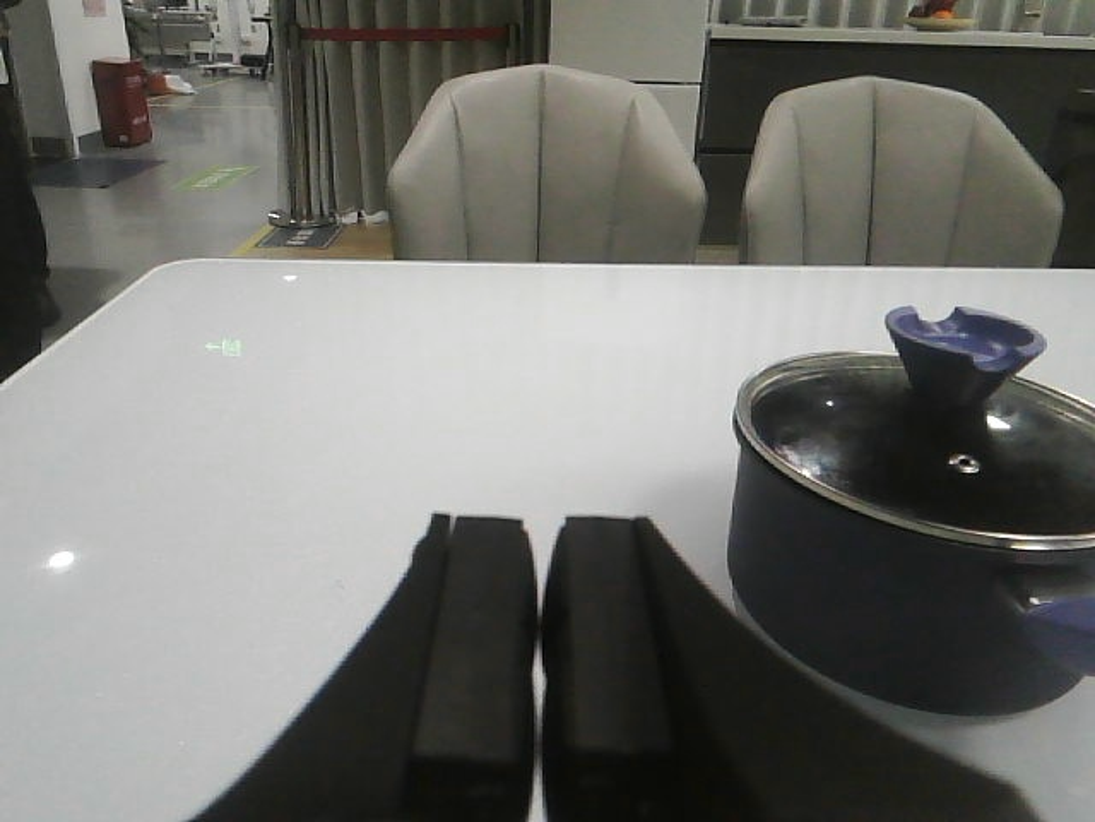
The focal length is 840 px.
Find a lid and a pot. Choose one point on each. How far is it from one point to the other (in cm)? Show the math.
Lid: at (994, 470), depth ≈ 32.3 cm
Pot: at (911, 552), depth ≈ 30.7 cm
Difference in the image plane ≈ 4.8 cm
Depth difference = 32.3 - 30.7 = 1.6 cm
Distance = √(difference in the image plane² + depth difference²) = √(4.8² + 1.6²) = 5.1 cm
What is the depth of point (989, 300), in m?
0.817
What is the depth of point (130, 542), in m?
0.426
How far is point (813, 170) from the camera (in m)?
1.283
